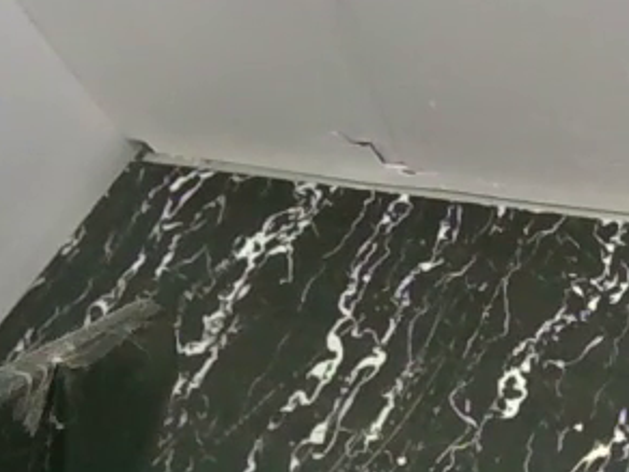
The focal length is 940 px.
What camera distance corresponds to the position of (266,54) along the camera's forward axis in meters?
0.90

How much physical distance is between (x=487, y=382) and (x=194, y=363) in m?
0.28

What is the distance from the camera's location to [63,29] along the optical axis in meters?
1.04

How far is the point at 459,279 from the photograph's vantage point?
802mm

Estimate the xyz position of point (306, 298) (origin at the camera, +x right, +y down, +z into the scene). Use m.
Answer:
(-0.004, 0.056, 0.864)

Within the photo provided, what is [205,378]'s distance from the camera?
0.85m

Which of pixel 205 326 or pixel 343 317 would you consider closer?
pixel 343 317

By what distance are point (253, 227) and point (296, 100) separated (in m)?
0.14

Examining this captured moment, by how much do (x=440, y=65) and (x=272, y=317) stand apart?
10.74 inches

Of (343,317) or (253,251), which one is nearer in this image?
(343,317)

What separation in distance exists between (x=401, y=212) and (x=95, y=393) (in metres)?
0.77

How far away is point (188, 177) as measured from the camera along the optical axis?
3.474ft

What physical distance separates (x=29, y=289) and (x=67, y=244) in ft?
0.20

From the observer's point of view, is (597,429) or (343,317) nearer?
(597,429)

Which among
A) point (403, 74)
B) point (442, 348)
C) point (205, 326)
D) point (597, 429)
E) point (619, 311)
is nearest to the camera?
point (597, 429)

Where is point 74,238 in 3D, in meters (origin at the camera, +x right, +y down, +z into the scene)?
(-0.254, 0.001, 1.071)

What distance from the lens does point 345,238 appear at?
2.933 feet

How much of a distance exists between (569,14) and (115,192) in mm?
602

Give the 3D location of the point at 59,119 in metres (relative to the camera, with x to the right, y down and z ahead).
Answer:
(-0.276, -0.130, 1.094)

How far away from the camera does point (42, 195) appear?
3.578 ft

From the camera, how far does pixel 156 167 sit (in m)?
1.10

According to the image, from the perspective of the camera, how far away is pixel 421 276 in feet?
2.70

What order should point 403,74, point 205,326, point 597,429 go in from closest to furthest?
point 597,429
point 403,74
point 205,326
